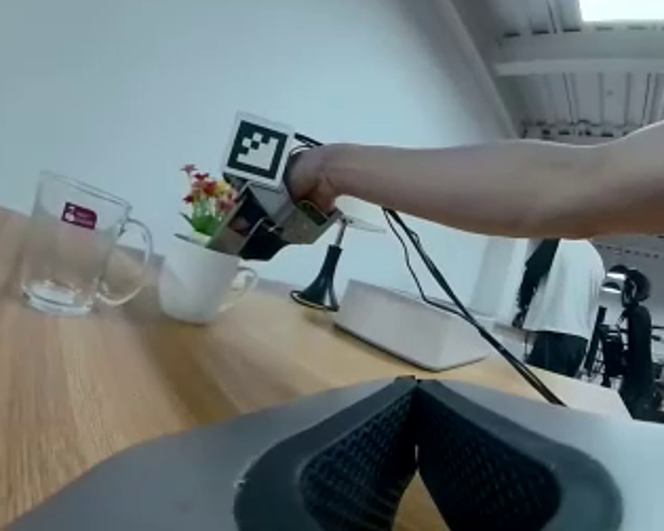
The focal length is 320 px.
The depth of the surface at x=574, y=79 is 1.88 metres.
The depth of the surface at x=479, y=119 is 2.20 metres.
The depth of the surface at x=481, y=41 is 1.78 metres.
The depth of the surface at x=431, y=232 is 2.10 metres.
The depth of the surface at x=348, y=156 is 0.33 metres.
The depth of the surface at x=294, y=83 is 1.17 metres.
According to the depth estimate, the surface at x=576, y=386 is 0.47 metres from the camera.
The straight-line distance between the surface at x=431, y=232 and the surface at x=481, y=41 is 1.50 metres.
